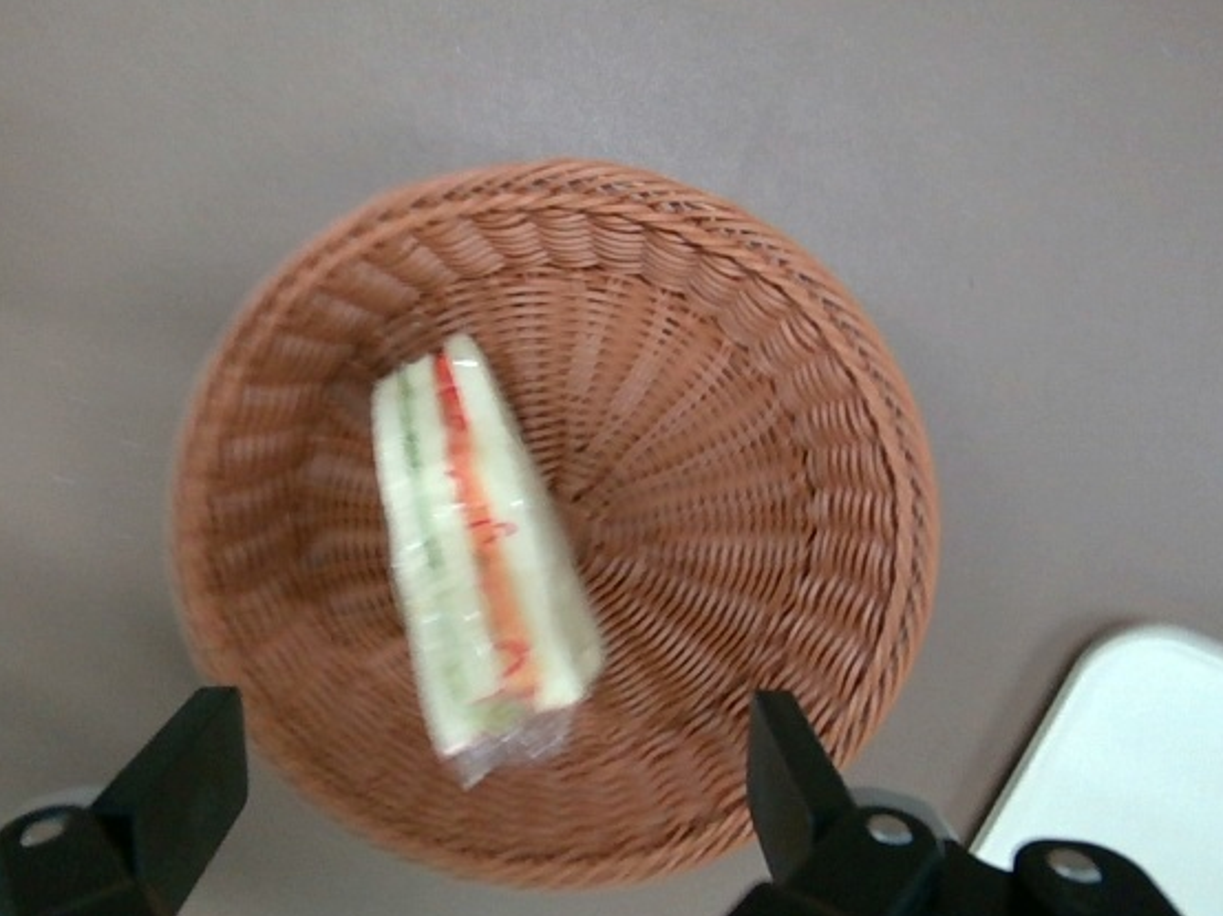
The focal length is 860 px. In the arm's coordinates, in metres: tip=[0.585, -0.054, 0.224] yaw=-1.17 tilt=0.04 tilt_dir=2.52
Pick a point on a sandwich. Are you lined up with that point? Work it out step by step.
Sandwich: pixel (477, 546)
Going straight down, the gripper lands at: (543, 505)
Error right in the picture ≈ -0.021 m
Error up in the picture ≈ -0.009 m
Picture right, in the arm's axes = (cos(yaw), sin(yaw)) = (cos(-1.17), sin(-1.17)) = (0.390, -0.921)
Picture up, in the arm's axes = (-sin(yaw), cos(yaw)) = (0.921, 0.390)
Move = error right × picture right + error up × picture up = -0.021 × (0.390, -0.921) + (-0.009) × (0.921, 0.390) = (-0.016, 0.016) m
Goal = tip + move = (0.585, -0.054) + (-0.016, 0.016) = (0.569, -0.038) m
Length of the move = √((-0.016)² + 0.016²) = 0.023 m
Lined up (within 0.02 m)? 0.023 ≥ 0.02, so no
